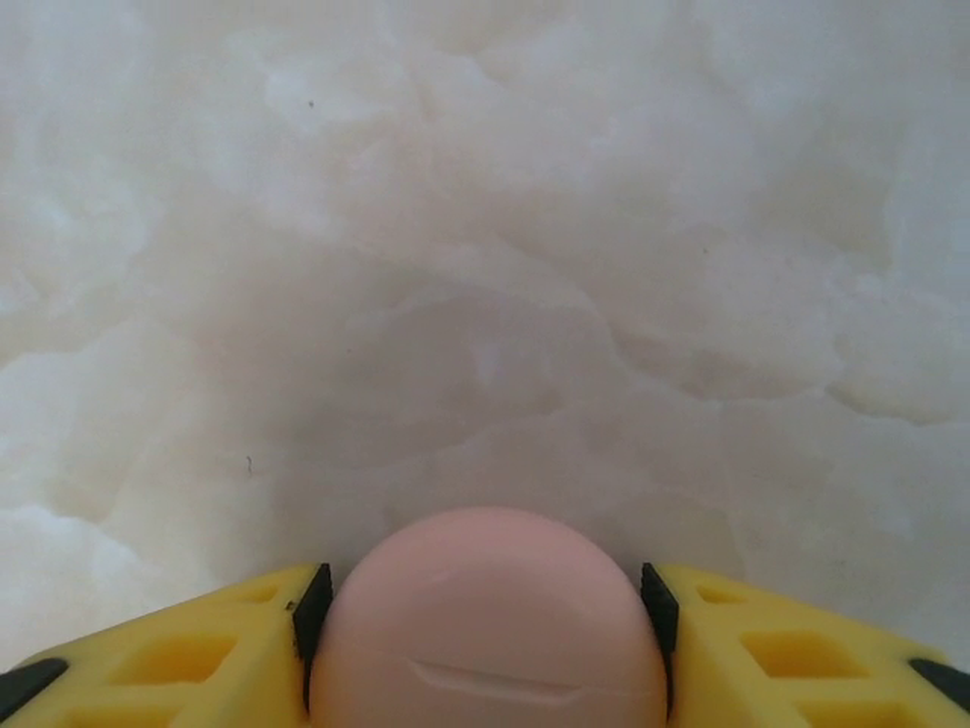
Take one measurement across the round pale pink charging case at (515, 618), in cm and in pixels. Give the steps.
Actual size ≈ 4.3 cm
Edges: (328, 618), (647, 618)
Size in pixels = 647 − 328 = 319 px
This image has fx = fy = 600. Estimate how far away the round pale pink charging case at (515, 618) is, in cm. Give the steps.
Distance = focal length × actual size ÷ size in pixels = 600 × 4.3 ÷ 319 = 8.1 cm
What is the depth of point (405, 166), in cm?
9.6
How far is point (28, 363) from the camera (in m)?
0.097
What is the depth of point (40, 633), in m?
0.097
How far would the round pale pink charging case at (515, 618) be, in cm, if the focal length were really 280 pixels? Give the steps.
Distance = focal length × actual size ÷ size in pixels = 280 × 4.3 ÷ 319 = 3.8 cm
